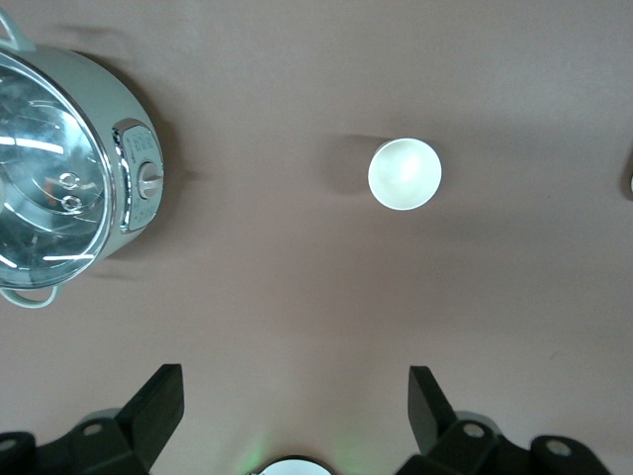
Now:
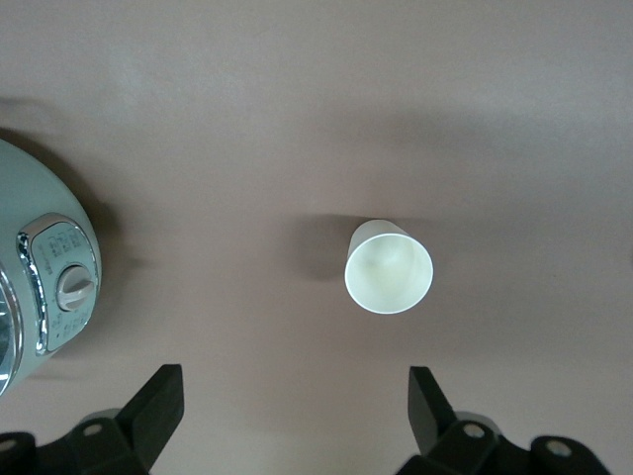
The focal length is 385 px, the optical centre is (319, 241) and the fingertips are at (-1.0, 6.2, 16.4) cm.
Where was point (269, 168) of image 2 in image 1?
[306, 93]
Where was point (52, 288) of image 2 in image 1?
[135, 175]
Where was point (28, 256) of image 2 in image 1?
[120, 146]
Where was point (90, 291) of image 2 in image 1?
[160, 184]
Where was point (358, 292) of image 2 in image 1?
[379, 192]
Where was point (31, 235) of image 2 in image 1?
[121, 129]
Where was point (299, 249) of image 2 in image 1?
[328, 165]
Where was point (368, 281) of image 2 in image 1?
[387, 188]
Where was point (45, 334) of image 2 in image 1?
[129, 213]
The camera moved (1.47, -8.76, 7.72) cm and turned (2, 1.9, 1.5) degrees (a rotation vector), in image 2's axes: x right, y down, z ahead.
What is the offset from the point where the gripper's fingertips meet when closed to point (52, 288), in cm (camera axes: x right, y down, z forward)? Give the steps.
Match in image 1: (135, 175)
Lens distortion: small
Without the rotation = (135, 175) rotated by (-2, -1.9, -1.5) degrees = (119, 193)
Parallax in y = 193 − 288 = -95 px
Pixels from centre = 193 − 241 = -48 px
Depth = (focal length × move down − pixels from centre × move ahead) ÷ parallax = (385 × (-8.76) − (-48) × 7.72) ÷ (-95) = (-3372.6 − (-370.56)) ÷ (-95) = -3002.04 ÷ (-95) = 31.6 cm
Right of the camera ≈ -22.2 cm
Down from the camera ≈ 3.9 cm
From the fingertips = (right, down, depth) − fingertips = (-22.2, 3.9, 31.6) − (-1.0, 6.2, 16.4) = (-21.2, -2.3, 15.2) cm
Between the fingers? no
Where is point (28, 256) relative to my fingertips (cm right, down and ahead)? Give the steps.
Match in image 1: (120, 146)
Lens distortion: small
Without the rotation = (120, 146) rotated by (-2, -1.9, -1.5) degrees = (103, 164)
Parallax in y = 164 − 256 = -92 px
Pixels from centre = 164 − 241 = -77 px
Depth = (focal length × move down − pixels from centre × move ahead) ÷ parallax = (385 × (-8.76) − (-77) × 7.72) ÷ (-92) = (-3372.6 − (-594.44)) ÷ (-92) = -2778.16 ÷ (-92) = 30.2 cm
Right of the camera ≈ -23.2 cm
Down from the camera ≈ 1.2 cm
From the fingertips = (right, down, depth) − fingertips = (-23.2, 1.2, 30.2) − (-1.0, 6.2, 16.4) = (-22.2, -5.0, 13.8) cm
Between the fingers? no
